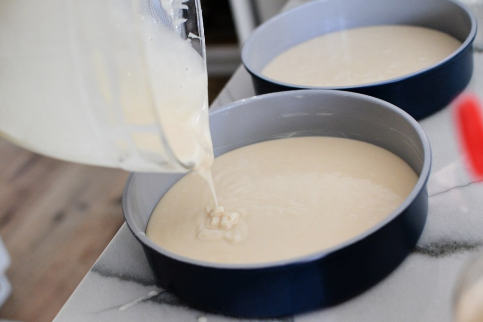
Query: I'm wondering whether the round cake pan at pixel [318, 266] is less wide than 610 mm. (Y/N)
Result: Y
